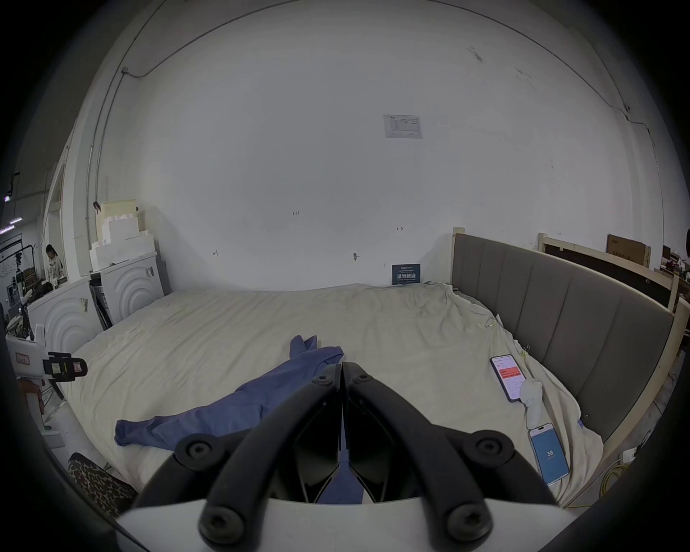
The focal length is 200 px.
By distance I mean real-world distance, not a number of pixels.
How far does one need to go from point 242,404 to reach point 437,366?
1.706 ft

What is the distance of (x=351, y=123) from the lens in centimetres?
98.8

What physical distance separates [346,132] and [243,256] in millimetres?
1019

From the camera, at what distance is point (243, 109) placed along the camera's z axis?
965mm

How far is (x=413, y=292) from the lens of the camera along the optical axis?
3.365ft

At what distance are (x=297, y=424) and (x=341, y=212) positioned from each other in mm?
1166

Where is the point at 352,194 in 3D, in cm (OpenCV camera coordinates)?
(3.8, -46.9, 111.2)

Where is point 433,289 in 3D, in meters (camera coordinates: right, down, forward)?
(0.473, 0.067, 1.025)

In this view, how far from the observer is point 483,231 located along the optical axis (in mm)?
1106

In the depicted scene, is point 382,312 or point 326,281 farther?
point 326,281

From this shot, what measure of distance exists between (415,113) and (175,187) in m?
1.79

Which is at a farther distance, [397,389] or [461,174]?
[461,174]

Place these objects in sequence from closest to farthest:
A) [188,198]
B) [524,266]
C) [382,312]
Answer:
[524,266] < [382,312] < [188,198]

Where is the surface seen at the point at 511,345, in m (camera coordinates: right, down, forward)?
(0.505, 0.211, 0.463)

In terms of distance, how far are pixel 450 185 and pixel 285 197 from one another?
3.269 feet

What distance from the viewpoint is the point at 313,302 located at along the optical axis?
1012 millimetres

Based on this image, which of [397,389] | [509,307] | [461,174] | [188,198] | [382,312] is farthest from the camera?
[188,198]

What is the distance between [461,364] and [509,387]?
6.22 inches

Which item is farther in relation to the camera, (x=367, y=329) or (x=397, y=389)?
(x=367, y=329)

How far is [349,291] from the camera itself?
1118 mm

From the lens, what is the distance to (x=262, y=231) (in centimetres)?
120.2

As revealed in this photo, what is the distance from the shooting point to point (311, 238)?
1196 millimetres

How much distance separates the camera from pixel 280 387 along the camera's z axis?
0.46 metres
